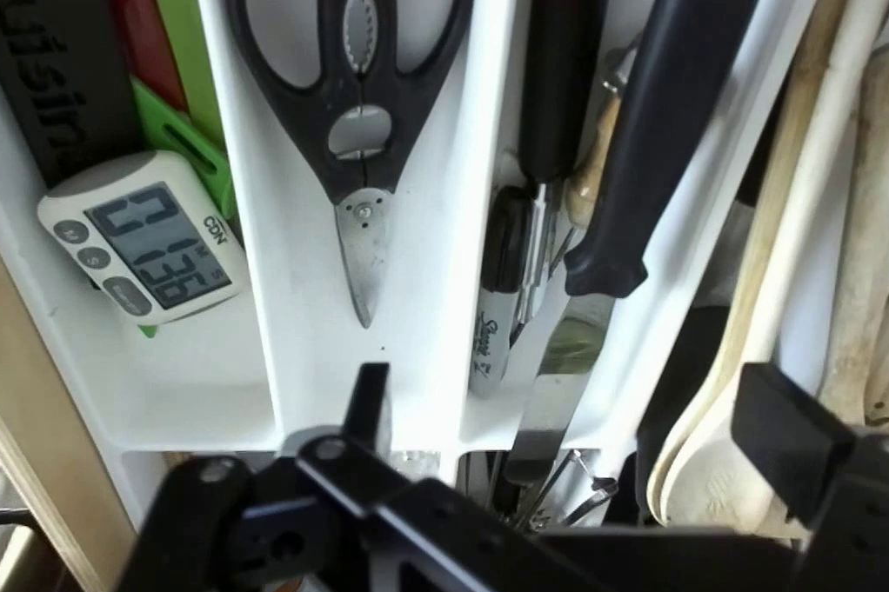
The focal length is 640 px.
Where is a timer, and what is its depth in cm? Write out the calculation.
Position in the image: (143, 236)
Edges: (88, 277), (211, 200)
Span in the image = sqrt((211 - 88)^2 + (277 - 200)^2) = 145 px
True span ≈ 6.2 cm
Distance = focal length * true span / span in the image = 640 * 6.2 / 145 = 27.4 cm
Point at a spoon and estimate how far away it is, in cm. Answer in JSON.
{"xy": [785, 261], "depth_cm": 25.6}
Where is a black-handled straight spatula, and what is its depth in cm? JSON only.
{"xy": [617, 244], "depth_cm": 24.2}
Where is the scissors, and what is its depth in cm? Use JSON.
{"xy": [311, 123], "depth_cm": 23.3}
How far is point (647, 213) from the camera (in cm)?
23.2
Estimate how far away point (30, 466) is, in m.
0.285
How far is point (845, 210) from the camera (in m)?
0.280
